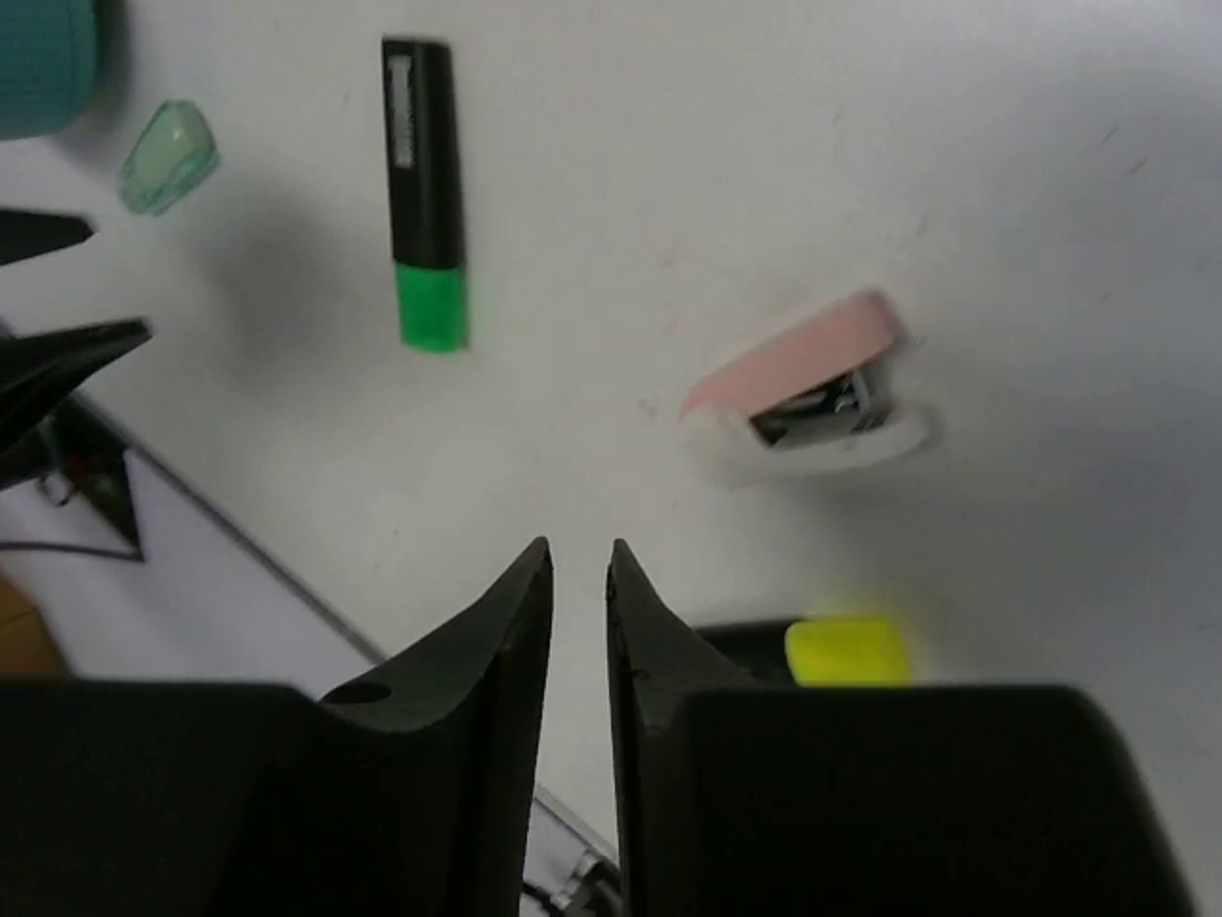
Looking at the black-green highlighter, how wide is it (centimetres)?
2.5cm.

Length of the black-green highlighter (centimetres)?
10.3cm.

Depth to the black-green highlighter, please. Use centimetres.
23.8cm.

